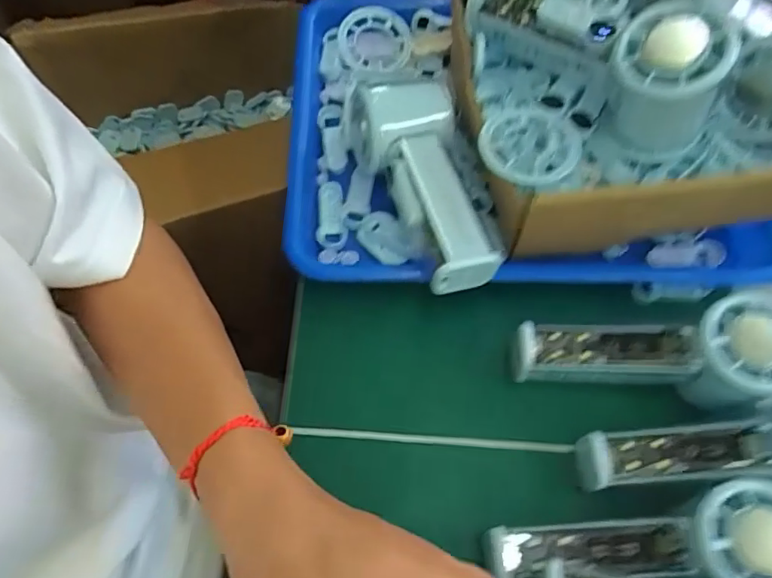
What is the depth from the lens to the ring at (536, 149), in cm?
33.0
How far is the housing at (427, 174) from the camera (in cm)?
36.2
